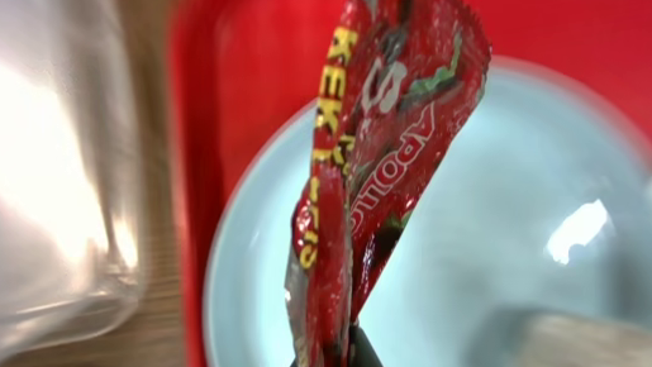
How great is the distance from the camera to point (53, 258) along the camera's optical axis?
0.155 metres

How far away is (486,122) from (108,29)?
15.0 centimetres

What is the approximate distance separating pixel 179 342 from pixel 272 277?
46 mm

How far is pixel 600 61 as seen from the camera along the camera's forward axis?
16.8cm

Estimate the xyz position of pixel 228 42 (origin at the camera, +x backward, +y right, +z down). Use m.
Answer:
(-0.165, -0.038, -0.055)

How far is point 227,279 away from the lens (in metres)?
0.146

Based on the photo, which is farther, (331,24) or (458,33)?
(331,24)

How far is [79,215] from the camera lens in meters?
0.157

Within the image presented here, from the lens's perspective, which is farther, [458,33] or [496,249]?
[496,249]

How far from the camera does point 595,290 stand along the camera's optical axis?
0.162 m

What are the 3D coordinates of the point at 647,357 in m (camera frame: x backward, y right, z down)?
(-0.155, 0.129, 0.070)

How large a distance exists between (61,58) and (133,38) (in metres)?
0.027

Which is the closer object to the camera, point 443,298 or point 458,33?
point 458,33

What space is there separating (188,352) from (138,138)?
83 mm

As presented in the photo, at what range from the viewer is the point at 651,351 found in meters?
0.154

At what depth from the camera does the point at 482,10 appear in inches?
6.56

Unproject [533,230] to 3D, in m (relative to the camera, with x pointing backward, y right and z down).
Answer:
(-0.162, 0.084, 0.019)

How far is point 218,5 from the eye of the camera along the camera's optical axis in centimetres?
16.2

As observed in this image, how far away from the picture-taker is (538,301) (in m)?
0.161

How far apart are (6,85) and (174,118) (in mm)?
66
